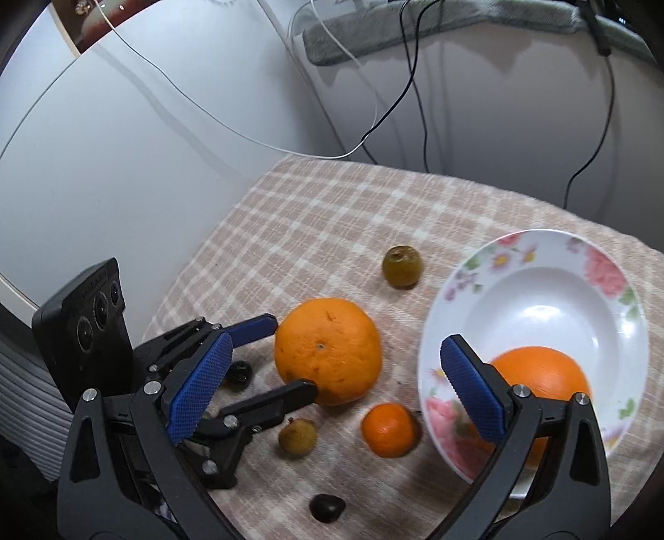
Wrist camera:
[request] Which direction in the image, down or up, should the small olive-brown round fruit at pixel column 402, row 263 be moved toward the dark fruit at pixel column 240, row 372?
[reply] down
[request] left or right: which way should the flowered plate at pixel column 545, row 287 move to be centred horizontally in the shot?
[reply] left
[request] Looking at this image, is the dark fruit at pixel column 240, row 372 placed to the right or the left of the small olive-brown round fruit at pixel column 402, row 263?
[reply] left
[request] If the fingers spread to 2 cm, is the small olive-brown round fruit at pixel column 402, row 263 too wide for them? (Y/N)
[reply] Y
